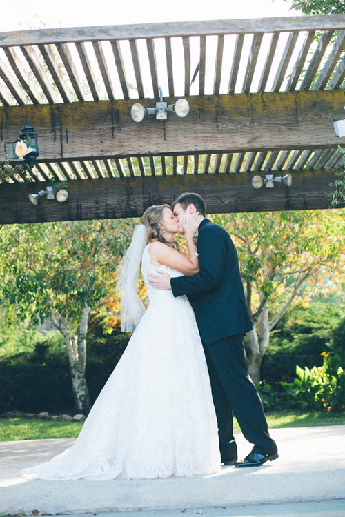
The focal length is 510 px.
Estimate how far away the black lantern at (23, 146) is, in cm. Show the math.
Opposite edges: (29, 124), (29, 167)
Physical size ≈ 36.5 cm
Apparent size = 167 - 124 = 43 px
Depth = focal length × physical size / apparent size = 510 × 36.5 / 43 = 432.9 cm
